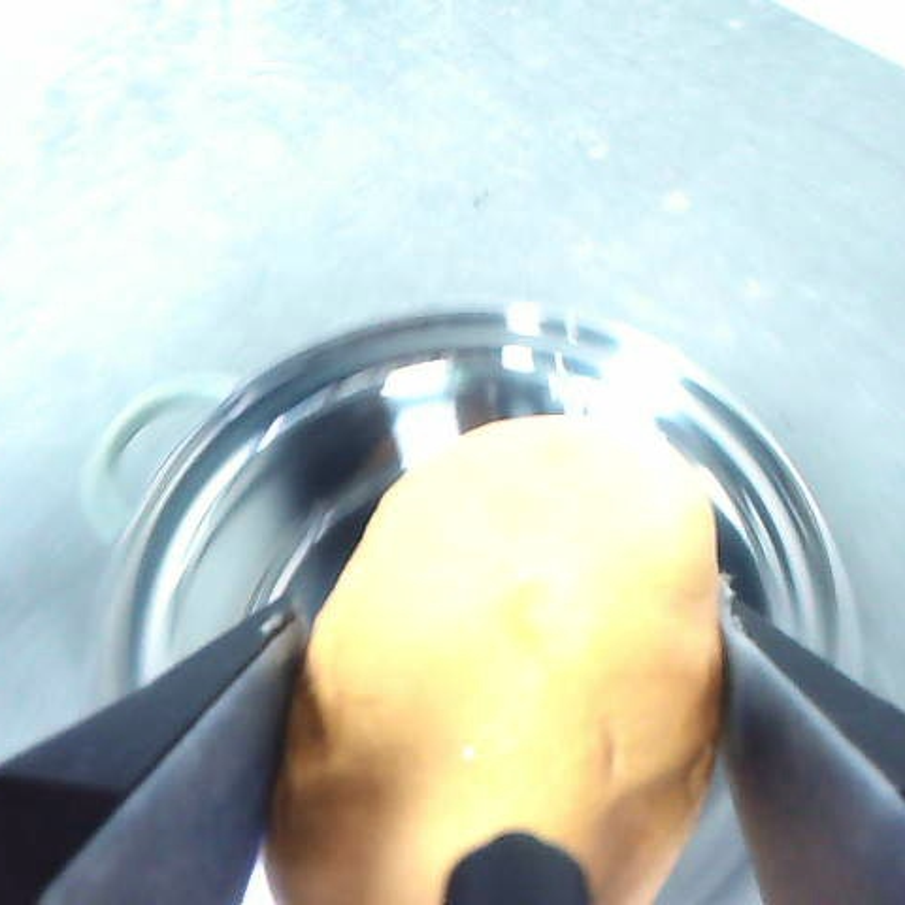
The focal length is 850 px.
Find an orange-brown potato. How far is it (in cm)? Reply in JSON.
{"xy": [515, 660], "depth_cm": 9.5}
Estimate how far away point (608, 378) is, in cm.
29.8
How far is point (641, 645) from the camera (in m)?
0.102
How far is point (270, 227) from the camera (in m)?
0.503
